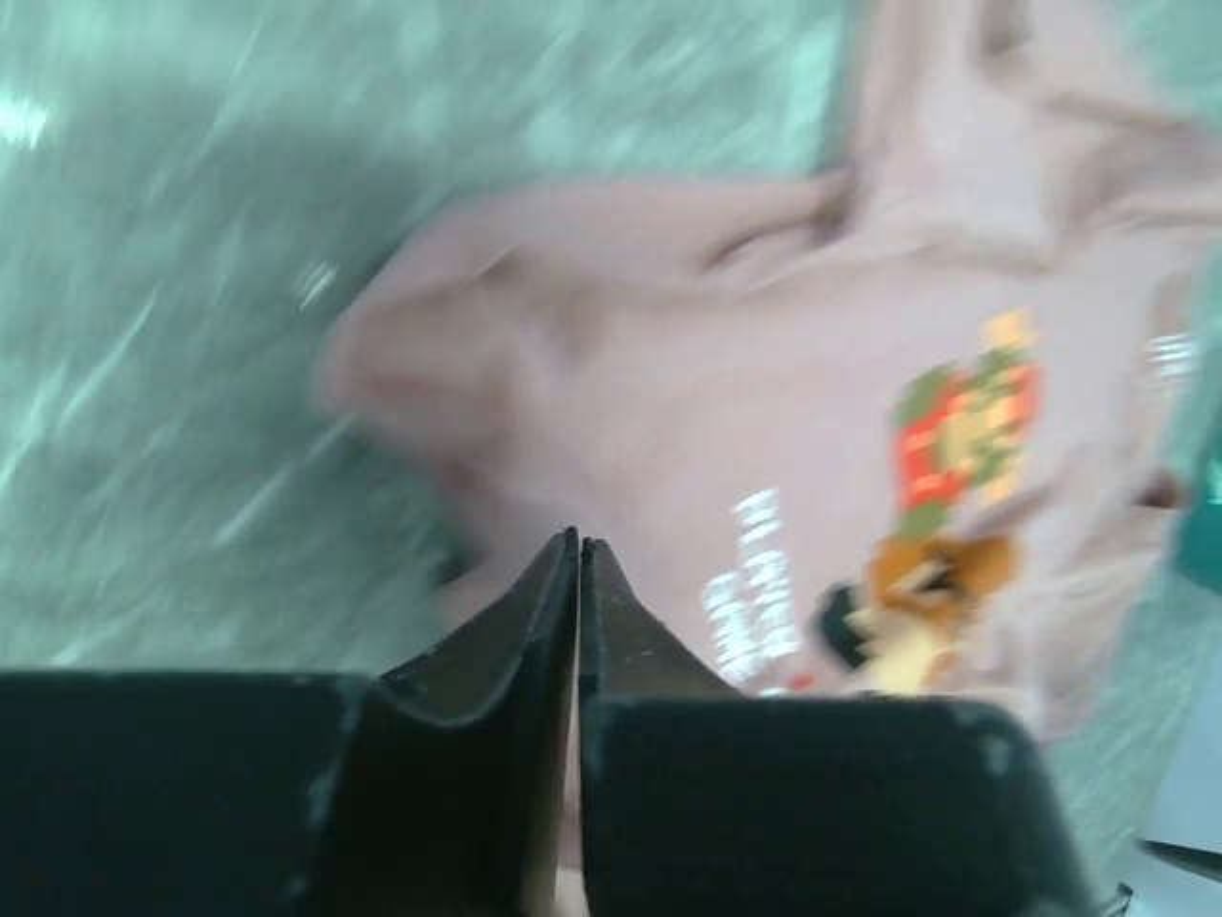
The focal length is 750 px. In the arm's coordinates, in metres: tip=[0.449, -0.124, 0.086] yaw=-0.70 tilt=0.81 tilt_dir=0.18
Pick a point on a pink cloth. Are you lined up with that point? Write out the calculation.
Pink cloth: pixel (850, 405)
Going straight down, the gripper lands at: (447, 467)
Gap right in the image: about 0.160 m
Gap up in the image: about 0.000 m
Image right, in the arm's axes = (cos(yaw), sin(yaw)) = (cos(-0.70), sin(-0.70)) = (0.765, -0.644)
Image up, in the arm's axes = (-sin(yaw), cos(yaw)) = (0.644, 0.765)
Move = gap right * image right + gap up * image up = 0.160 * (0.765, -0.644) + 0.000 * (0.644, 0.765) = (0.122, -0.103) m
New position = tip + move = (0.449, -0.124) + (0.122, -0.103) = (0.571, -0.227) m
Distance to move = sqrt(0.122^2 + (-0.103)^2) = 0.160 m
Lined up (within 0.02 m)? 0.160 >= 0.02, so no
